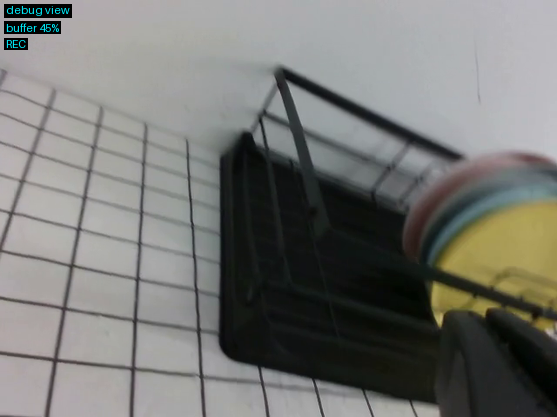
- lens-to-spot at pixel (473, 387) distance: 8 centimeters
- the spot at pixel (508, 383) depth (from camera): 8 centimeters
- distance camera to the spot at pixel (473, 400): 8 centimeters
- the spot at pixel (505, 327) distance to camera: 10 centimeters
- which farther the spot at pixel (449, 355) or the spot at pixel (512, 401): the spot at pixel (449, 355)
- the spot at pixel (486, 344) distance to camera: 10 centimeters
